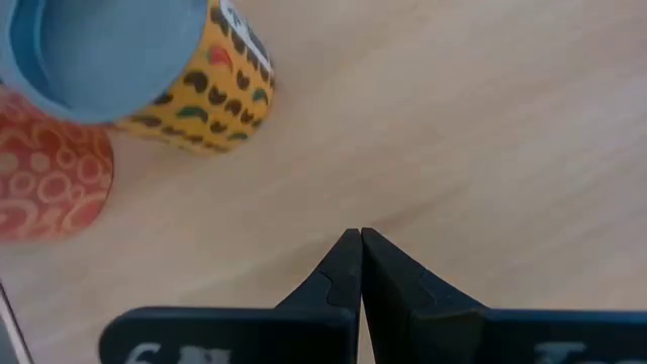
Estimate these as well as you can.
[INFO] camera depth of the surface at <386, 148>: 0.132 m.
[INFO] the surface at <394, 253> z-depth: 0.085 m.
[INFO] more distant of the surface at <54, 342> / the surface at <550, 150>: The surface at <54, 342>.
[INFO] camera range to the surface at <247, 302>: 0.136 m.
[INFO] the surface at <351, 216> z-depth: 0.132 m.
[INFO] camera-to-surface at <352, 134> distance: 0.134 m.
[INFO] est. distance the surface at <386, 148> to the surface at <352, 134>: 0.015 m.
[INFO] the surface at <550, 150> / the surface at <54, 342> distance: 0.227 m.
